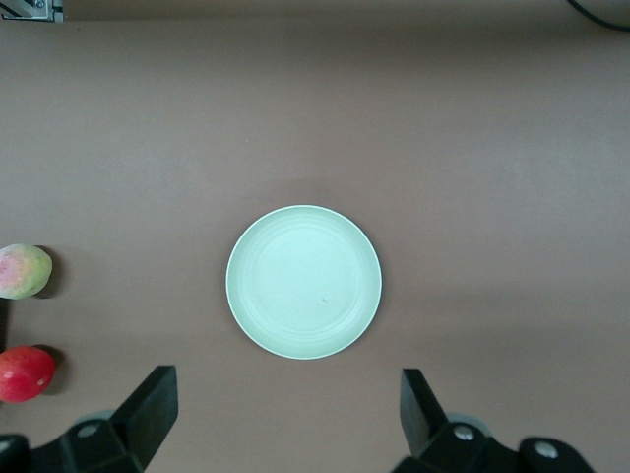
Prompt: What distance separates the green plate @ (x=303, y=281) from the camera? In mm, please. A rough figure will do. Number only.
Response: 571

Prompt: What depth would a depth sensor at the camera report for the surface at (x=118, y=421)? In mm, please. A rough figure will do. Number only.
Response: 114

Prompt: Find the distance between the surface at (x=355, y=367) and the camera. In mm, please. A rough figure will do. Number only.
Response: 581

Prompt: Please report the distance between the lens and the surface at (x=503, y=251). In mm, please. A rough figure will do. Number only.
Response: 571

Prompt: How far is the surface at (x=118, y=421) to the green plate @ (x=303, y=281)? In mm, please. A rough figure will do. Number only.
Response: 459

